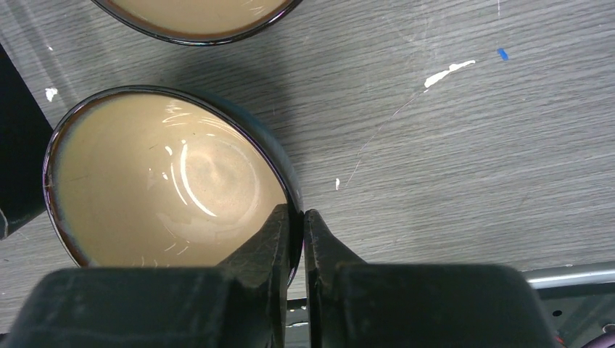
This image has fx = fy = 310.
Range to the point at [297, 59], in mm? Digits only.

171

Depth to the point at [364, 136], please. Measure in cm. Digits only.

18.8

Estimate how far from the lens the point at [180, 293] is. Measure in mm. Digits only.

33

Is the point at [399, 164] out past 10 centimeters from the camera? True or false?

True.

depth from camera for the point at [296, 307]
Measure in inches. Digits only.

10.0

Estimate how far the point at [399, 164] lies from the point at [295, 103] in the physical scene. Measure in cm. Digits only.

7.4

